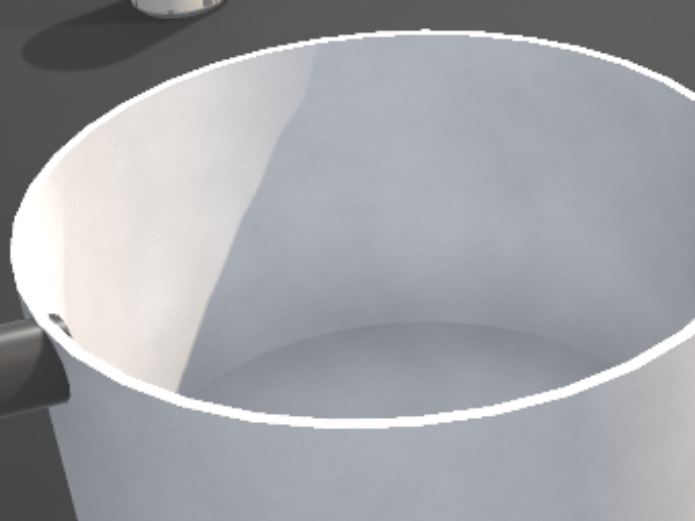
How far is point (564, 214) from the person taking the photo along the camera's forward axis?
19.74 inches

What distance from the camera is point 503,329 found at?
0.538m

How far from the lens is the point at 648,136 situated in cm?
46.0

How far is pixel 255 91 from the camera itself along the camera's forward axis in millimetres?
488

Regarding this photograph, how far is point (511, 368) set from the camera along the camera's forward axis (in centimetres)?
51.9

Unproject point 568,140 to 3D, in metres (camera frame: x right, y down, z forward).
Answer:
(0.071, -0.038, 0.486)

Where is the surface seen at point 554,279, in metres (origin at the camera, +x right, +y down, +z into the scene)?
(0.070, 0.007, 0.517)

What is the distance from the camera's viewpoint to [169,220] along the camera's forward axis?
487 millimetres

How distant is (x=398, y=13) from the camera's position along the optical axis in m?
0.782

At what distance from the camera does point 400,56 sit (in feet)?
1.613

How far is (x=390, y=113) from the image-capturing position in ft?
1.650

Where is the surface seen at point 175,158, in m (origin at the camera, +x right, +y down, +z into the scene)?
(-0.054, -0.032, 0.481)
